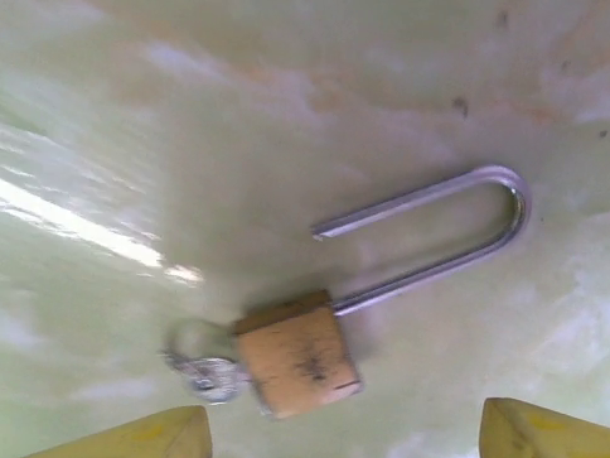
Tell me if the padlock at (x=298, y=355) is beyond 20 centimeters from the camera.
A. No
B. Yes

A

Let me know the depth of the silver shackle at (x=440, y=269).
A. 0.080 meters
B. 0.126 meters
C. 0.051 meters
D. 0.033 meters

B

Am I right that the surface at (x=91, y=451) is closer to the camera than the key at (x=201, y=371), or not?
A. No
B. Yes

B

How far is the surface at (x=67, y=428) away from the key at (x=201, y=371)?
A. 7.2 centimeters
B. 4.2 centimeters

B

